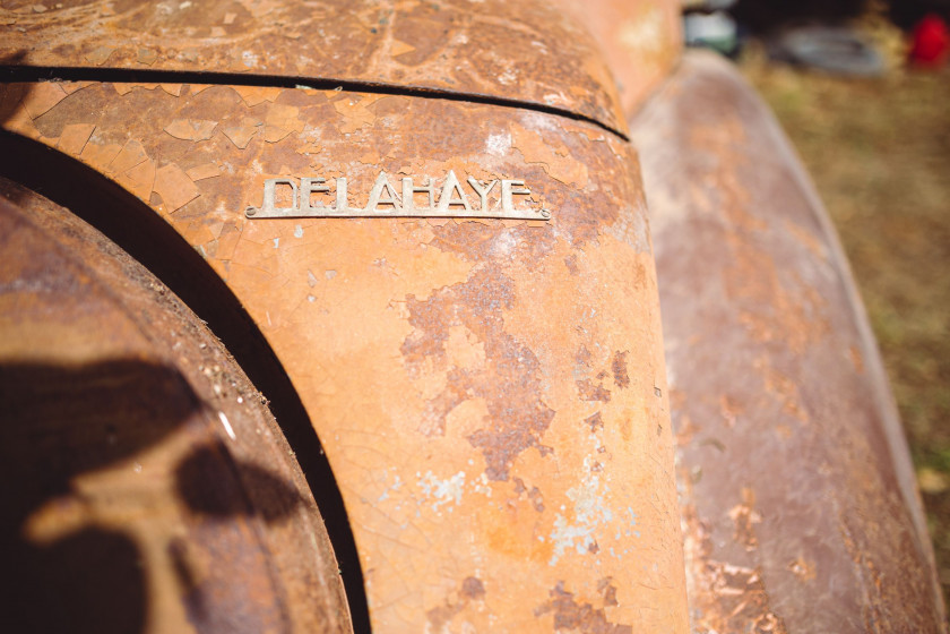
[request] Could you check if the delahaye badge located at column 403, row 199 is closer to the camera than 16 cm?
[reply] No
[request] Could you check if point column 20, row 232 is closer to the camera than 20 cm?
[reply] No
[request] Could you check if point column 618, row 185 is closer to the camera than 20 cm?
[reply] No
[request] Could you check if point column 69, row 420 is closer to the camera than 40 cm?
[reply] Yes
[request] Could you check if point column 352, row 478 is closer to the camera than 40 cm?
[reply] Yes
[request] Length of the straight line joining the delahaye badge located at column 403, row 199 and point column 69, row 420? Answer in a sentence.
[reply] Point column 69, row 420 lies at a distance from the delahaye badge located at column 403, row 199 of about 0.166 m.
